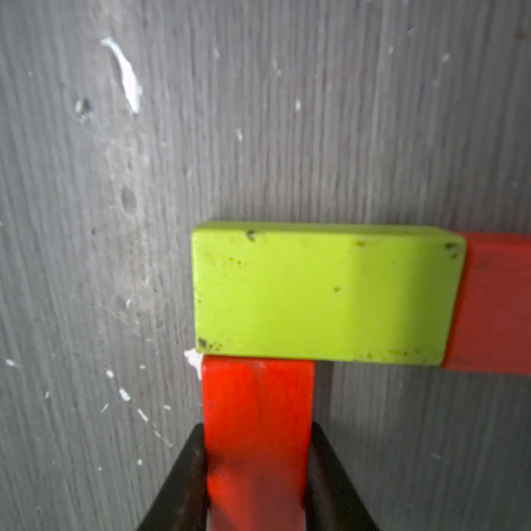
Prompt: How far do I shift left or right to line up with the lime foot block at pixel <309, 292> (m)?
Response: Around 0.011m to the right.

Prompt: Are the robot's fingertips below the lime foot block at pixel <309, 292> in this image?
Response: Yes.

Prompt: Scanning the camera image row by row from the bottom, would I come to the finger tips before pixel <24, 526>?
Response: No.

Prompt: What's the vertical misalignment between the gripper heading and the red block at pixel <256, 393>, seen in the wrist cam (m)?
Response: Approximately 0.029m up.

